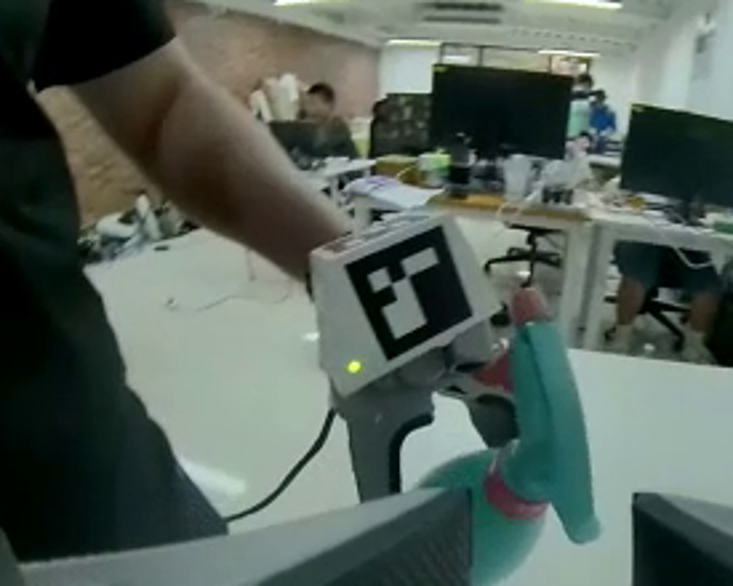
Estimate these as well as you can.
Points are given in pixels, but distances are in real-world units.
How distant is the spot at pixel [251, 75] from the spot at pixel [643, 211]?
Going straight from the spot at pixel [643, 211] to the spot at pixel [251, 75] covers 5.18 m.
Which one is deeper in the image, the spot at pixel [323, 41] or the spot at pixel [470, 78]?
Between the spot at pixel [470, 78] and the spot at pixel [323, 41], the more distant from the lens is the spot at pixel [323, 41].
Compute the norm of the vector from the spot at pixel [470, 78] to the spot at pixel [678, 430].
The 3D distance between the spot at pixel [470, 78] and the spot at pixel [678, 430] comes to 1.48 m.
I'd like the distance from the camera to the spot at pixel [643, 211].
The spot at pixel [643, 211] has a depth from the camera of 1.24 m.
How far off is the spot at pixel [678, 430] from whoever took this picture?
The spot at pixel [678, 430] lies at roughly 0.37 m from the camera.
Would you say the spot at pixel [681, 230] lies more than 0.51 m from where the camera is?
Yes
